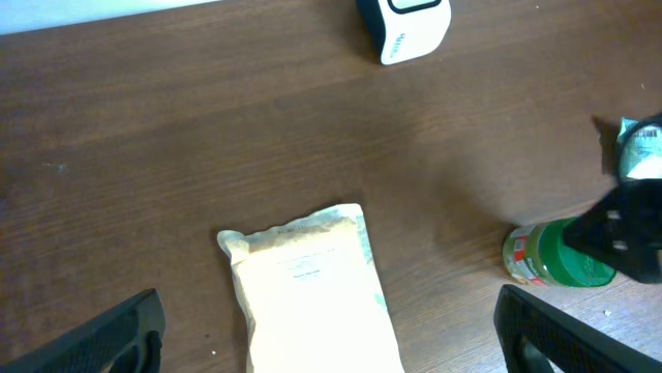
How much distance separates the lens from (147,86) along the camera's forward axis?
0.375 m

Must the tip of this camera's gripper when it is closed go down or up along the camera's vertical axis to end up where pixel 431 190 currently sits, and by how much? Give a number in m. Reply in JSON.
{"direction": "up", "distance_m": 0.030}

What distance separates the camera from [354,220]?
0.355 meters

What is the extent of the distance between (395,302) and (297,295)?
0.353 feet

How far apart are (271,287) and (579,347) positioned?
28.0cm

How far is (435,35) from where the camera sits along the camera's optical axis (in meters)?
0.412

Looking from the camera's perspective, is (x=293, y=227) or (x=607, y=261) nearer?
(x=607, y=261)

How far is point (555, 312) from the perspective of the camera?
7.5 cm

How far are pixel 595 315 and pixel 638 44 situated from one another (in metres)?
0.426

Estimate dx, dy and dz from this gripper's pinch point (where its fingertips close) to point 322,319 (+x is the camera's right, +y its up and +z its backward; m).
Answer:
(-0.008, -0.093, -0.225)

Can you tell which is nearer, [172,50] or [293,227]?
[293,227]

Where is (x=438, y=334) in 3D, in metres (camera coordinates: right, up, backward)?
(0.112, -0.155, -0.352)

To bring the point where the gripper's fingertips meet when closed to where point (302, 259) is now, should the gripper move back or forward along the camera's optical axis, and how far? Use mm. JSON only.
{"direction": "forward", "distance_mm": 233}

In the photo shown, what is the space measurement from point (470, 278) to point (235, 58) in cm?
37.3

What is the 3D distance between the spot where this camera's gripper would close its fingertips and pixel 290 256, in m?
0.237

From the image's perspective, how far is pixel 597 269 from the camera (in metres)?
0.298

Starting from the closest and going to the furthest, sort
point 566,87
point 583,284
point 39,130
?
point 583,284, point 39,130, point 566,87

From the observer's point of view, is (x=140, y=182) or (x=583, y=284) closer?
(x=583, y=284)

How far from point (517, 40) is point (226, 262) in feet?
1.608

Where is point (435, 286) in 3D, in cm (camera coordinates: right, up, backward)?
(11.4, -10.8, -36.5)

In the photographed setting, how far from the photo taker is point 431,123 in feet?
1.373

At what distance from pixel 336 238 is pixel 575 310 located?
0.961 ft

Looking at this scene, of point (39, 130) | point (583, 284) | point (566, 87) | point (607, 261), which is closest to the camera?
point (607, 261)

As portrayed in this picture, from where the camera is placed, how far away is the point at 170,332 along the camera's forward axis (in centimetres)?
31.4

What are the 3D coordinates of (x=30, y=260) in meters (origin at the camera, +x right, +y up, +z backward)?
(-0.283, -0.069, -0.313)

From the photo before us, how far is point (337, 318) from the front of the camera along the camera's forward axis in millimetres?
324

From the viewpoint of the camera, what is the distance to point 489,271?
0.379m
